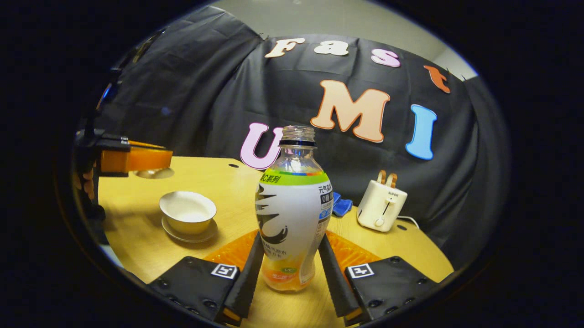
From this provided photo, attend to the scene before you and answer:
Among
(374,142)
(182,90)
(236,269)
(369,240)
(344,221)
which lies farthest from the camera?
(182,90)

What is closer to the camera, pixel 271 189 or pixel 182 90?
pixel 271 189

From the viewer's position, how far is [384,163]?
532 mm

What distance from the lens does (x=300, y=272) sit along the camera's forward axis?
9.9 centimetres

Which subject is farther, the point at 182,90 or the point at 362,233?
the point at 182,90

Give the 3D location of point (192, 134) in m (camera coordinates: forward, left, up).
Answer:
(0.824, 0.710, 0.269)

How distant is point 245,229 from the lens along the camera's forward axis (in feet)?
0.828

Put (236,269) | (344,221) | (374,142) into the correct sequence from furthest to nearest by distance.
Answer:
(374,142) > (344,221) > (236,269)

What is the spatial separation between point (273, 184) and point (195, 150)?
1061 mm

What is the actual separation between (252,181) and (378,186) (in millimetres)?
468

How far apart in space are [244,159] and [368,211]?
0.687 metres

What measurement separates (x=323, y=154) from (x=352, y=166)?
0.499 ft

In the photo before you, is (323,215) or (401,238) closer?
(323,215)

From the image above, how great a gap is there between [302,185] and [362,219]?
39.2cm

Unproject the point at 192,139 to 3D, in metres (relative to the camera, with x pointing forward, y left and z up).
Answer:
(0.838, 0.711, 0.230)

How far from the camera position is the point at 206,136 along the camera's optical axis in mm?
842

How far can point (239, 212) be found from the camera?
1.027 feet

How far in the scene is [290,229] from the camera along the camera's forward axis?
0.082 m

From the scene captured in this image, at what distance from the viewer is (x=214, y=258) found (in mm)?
73

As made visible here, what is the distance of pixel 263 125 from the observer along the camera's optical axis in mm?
759

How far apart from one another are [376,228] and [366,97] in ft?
2.034

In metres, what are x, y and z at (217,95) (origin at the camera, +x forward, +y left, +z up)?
(0.814, 0.533, 0.583)

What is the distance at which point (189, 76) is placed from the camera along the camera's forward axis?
25.73 inches
